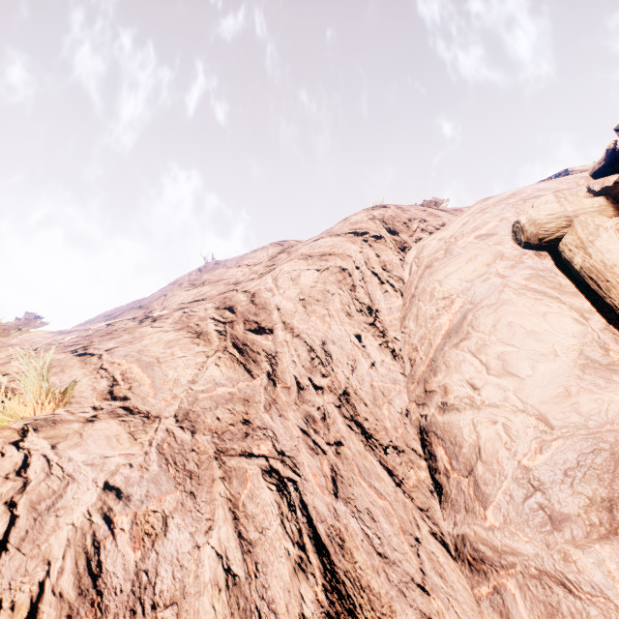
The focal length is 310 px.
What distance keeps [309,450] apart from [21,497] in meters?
1.39

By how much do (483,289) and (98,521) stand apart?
2.75m

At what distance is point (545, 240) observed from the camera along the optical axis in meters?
2.69

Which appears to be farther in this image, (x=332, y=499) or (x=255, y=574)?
(x=332, y=499)

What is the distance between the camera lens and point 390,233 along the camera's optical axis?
472cm

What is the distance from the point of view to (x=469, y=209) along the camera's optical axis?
13.6 feet

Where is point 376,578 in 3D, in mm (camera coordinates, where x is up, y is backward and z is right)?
(-1260, -1447, 314)

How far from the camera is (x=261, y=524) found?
135 centimetres

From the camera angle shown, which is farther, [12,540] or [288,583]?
[288,583]

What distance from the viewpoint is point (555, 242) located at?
2.70 meters

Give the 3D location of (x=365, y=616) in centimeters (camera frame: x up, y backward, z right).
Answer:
(-127, -128, 23)

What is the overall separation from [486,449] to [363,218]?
14.4 feet

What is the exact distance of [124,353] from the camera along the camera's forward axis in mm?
2479

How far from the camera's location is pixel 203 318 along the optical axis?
3.30 m

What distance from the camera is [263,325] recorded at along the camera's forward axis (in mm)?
3271

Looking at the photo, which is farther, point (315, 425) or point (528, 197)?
point (528, 197)

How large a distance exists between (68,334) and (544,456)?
4920mm

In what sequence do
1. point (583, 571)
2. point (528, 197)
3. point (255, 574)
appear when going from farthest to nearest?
point (528, 197) → point (583, 571) → point (255, 574)

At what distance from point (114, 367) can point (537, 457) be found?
2665 mm

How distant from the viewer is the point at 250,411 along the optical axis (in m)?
2.03

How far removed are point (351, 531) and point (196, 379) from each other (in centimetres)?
136

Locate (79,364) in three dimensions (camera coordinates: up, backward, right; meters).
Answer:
(-0.41, -2.30, -1.71)

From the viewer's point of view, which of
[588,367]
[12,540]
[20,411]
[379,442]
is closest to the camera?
[12,540]
